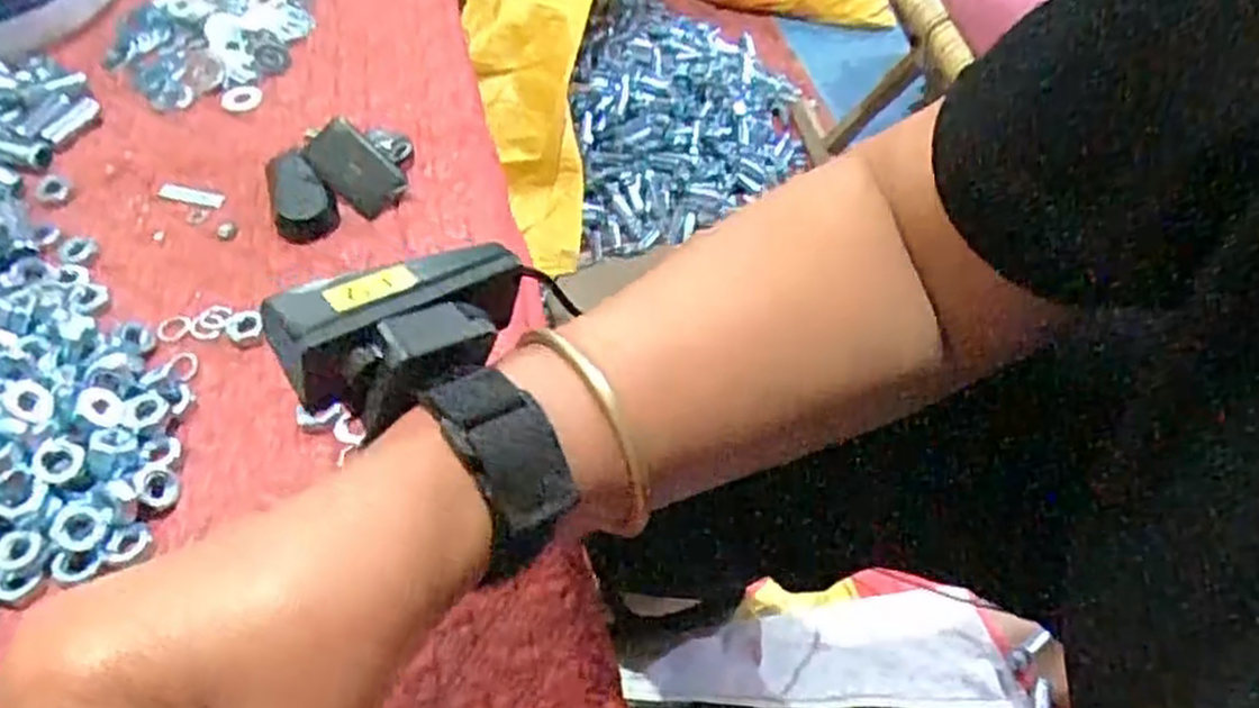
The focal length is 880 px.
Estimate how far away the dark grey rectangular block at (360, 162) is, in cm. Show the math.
Edges: (317, 132), (394, 206)
True span ≈ 5.4 cm
Span in pixels = √((394 - 317)² + (206 - 132)²) = 107 px
Distance = focal length × true span / span in pixels = 880 × 5.4 / 107 = 44.4 cm
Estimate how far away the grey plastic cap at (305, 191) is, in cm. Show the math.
Edges: (281, 152), (316, 240)
True span ≈ 4.6 cm
Span in pixels = √((316 - 281)² + (240 - 152)²) = 95 px
Distance = focal length × true span / span in pixels = 880 × 4.6 / 95 = 42.6 cm
